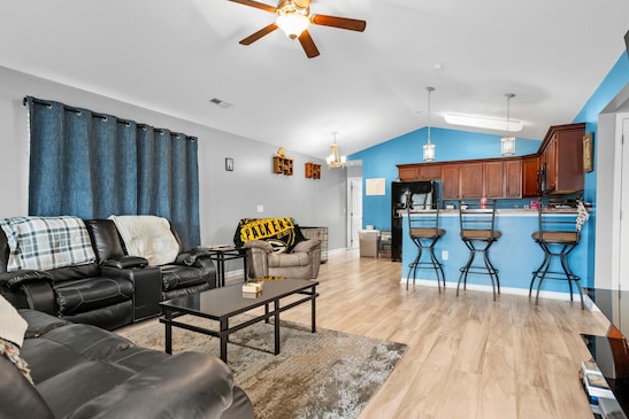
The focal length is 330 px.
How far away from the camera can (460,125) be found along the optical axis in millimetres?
6285

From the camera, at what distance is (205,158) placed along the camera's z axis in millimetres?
5055

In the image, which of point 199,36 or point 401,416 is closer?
point 401,416

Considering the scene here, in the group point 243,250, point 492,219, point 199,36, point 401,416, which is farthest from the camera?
point 243,250

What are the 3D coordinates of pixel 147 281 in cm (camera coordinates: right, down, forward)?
(-155, 68, 306)

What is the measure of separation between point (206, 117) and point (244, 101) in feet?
2.13

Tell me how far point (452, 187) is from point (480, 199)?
58 centimetres

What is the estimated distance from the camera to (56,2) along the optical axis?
2569mm

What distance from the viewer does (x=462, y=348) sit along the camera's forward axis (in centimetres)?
242

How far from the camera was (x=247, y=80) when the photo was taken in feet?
13.6

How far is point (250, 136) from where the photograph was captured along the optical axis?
5.73 m

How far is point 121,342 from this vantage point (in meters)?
1.57

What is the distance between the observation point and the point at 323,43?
11.8ft

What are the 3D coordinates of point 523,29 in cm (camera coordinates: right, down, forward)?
(167, -144, 267)

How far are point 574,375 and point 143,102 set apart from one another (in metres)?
4.87

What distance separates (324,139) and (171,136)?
3.13 metres

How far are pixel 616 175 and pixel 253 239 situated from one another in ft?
14.5

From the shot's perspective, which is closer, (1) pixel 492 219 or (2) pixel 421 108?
(1) pixel 492 219

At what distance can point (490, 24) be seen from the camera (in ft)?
8.85

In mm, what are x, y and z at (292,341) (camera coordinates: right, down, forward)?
(-170, 1043, 2554)

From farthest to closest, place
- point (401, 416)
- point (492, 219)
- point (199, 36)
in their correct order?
point (492, 219), point (199, 36), point (401, 416)

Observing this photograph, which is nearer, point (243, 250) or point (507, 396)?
point (507, 396)

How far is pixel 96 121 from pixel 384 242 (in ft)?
19.3
